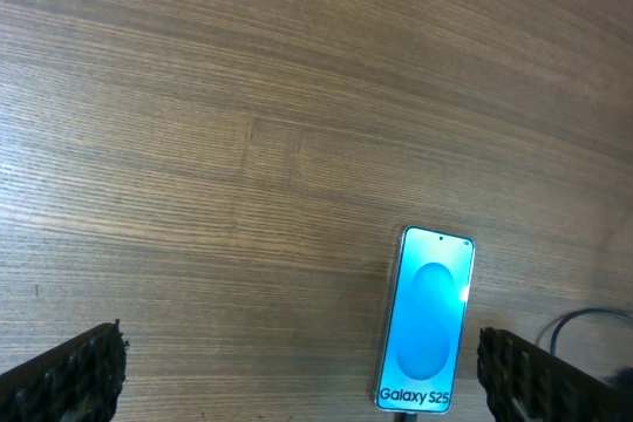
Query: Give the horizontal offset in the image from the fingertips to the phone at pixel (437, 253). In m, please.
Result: 0.106 m right
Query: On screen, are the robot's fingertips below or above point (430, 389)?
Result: above
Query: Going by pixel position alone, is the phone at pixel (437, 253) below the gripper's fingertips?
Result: no
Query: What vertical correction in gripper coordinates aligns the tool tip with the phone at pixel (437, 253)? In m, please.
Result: 0.095 m down
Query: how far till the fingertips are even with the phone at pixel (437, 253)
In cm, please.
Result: 19.4 cm
